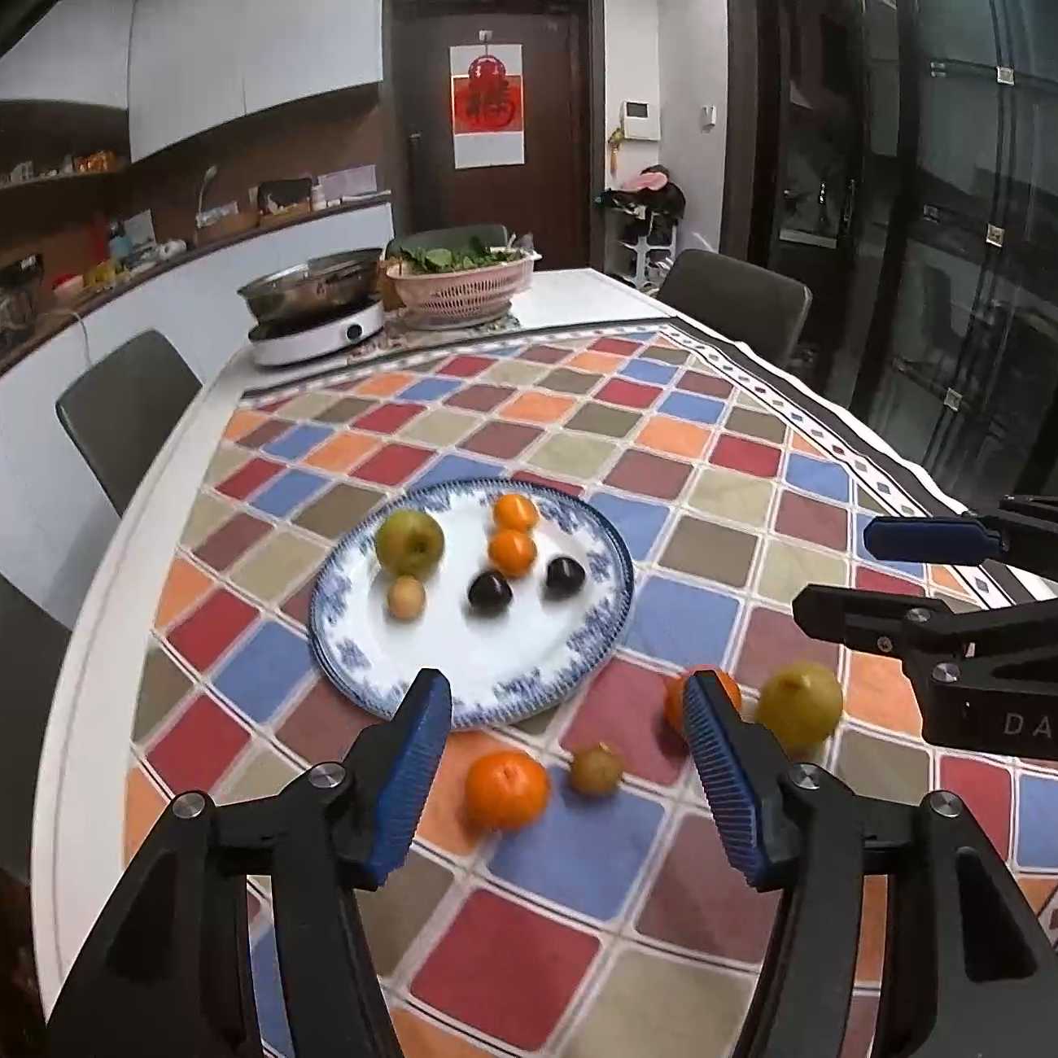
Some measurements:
If a robot planned a grasp for the blue-and-white plate at (520, 662) assuming it was the size of the green apple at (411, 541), would it underestimate or overestimate the object's width? Underestimate
If a gripper carried one of them right in front of its camera, which would leave more of the scene visible, the blue-and-white plate at (520, 662) or the green apple? The green apple
